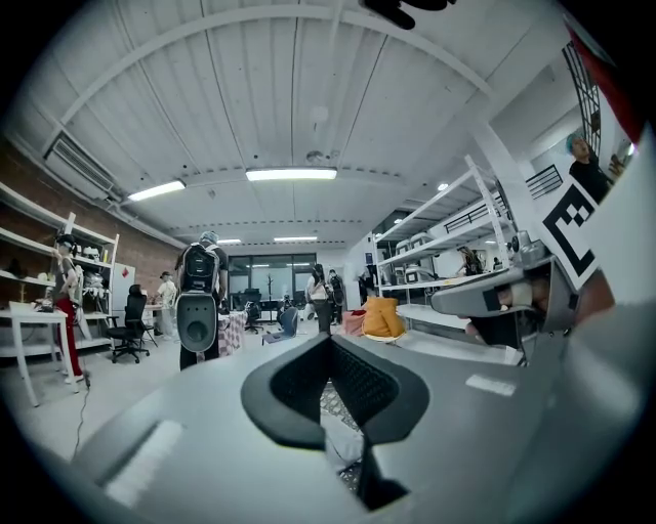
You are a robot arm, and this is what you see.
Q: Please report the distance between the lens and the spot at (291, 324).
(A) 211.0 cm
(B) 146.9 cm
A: A
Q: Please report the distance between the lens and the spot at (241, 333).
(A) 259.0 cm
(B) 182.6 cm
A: B
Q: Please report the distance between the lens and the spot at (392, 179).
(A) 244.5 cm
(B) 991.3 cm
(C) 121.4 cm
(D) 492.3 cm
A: A
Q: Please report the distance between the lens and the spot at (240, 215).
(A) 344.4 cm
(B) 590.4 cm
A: A
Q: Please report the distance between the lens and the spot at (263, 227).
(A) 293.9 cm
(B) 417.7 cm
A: B
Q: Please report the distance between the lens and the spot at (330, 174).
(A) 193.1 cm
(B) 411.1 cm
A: A
